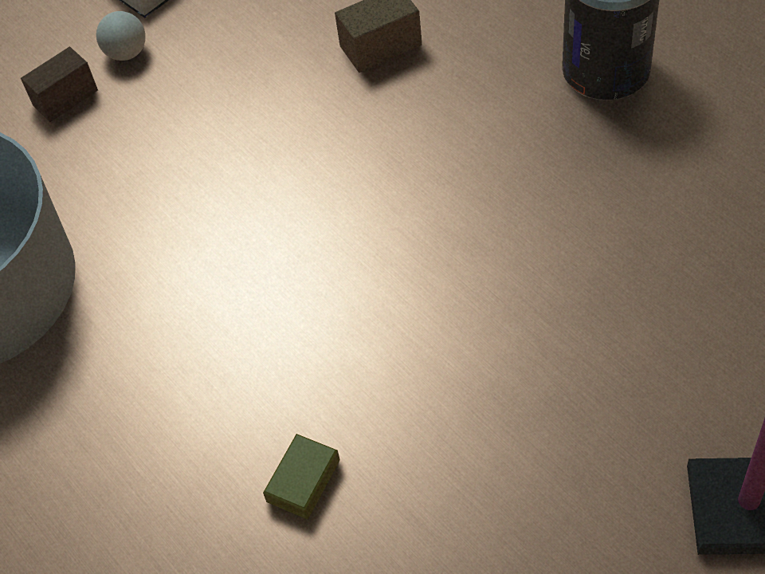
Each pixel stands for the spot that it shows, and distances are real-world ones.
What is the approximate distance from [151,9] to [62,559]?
1.744 ft

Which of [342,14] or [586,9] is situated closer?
[586,9]

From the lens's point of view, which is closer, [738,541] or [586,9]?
[738,541]

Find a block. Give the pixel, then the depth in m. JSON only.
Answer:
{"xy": [59, 84], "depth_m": 1.105}

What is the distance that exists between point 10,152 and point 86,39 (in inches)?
8.42

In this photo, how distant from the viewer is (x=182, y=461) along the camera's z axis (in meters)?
0.928

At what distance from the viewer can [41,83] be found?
3.615 feet

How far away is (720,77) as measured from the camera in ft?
3.571

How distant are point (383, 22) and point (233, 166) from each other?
17.6 centimetres

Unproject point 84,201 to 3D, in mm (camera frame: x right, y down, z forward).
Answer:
(-246, -71, 1072)

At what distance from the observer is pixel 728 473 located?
872 millimetres

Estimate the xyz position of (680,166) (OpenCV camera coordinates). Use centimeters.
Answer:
(23.9, -9.7, 104.0)

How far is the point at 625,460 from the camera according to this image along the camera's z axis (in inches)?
35.42

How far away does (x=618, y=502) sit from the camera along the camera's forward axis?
0.882m

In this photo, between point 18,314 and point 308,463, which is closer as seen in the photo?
point 308,463

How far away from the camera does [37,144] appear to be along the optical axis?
43.75 inches

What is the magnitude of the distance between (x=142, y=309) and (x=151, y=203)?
104 millimetres

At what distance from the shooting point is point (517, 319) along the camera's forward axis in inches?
38.25
